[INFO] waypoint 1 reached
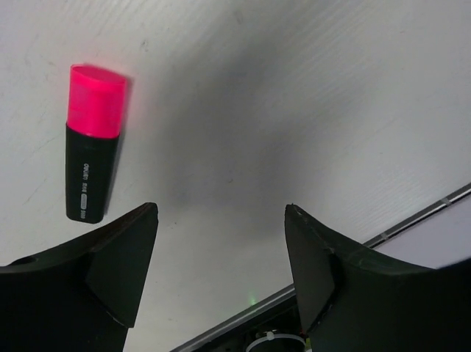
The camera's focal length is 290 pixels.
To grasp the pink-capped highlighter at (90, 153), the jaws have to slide left.
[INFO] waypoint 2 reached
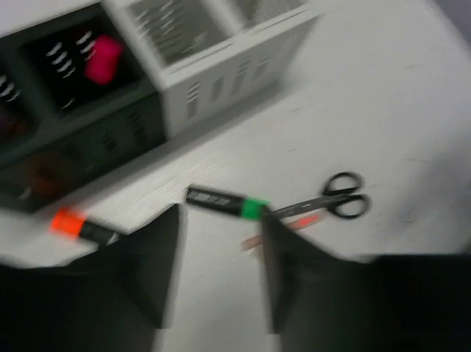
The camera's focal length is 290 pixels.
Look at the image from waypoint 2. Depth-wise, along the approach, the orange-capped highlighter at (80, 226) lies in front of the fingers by 3.1 inches.
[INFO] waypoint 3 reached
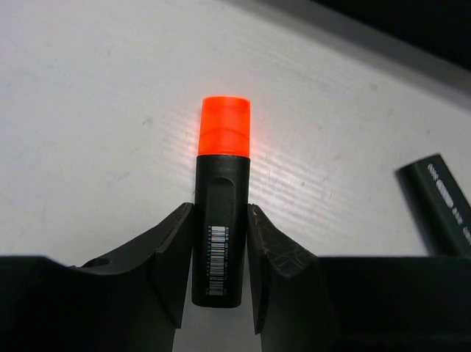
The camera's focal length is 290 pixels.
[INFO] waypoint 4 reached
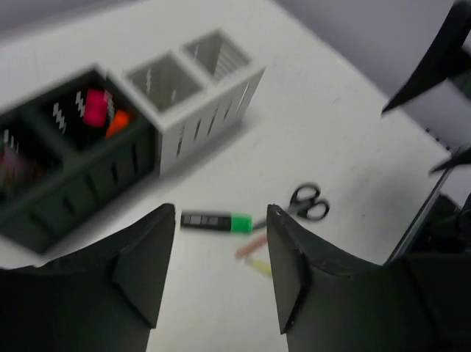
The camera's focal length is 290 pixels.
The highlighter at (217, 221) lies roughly 10.8 inches from the fingertips.
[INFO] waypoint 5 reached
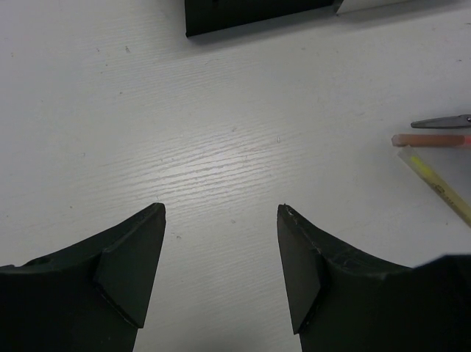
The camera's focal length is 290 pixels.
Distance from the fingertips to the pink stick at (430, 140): 11.4 inches.
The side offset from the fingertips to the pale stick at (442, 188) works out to 9.1 inches to the right.
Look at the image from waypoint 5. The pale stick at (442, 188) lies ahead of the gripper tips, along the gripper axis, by 4.2 inches.
